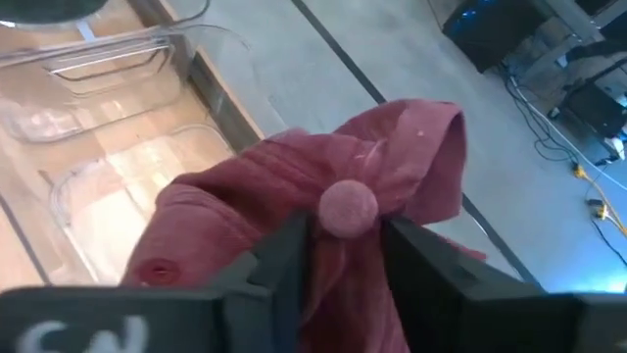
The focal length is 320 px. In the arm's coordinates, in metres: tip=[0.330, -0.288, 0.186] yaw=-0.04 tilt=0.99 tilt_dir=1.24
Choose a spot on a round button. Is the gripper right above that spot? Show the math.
Round button: pixel (349, 208)
Where the gripper would land: (342, 231)
Offset right in the image ≈ -0.007 m, after correcting for the viewing angle (in raw pixels, the point is right of the landing spot)
Offset up in the image ≈ 0.001 m
Image right, in the arm's axes = (cos(yaw), sin(yaw)) = (cos(-0.04), sin(-0.04)) = (0.999, -0.040)
Image up, in the arm's axes = (-sin(yaw), cos(yaw)) = (0.040, 0.999)
Move = offset right · image right + offset up · image up = -0.007 · (0.999, -0.040) + 0.001 · (0.040, 0.999) = (-0.007, 0.001) m
New position = tip + move = (0.330, -0.288) + (-0.007, 0.001) = (0.323, -0.287) m
Length of the move = √((-0.007)² + 0.001²) = 0.007 m
Lined up (within 0.02 m)? 0.007 < 0.02, so yes
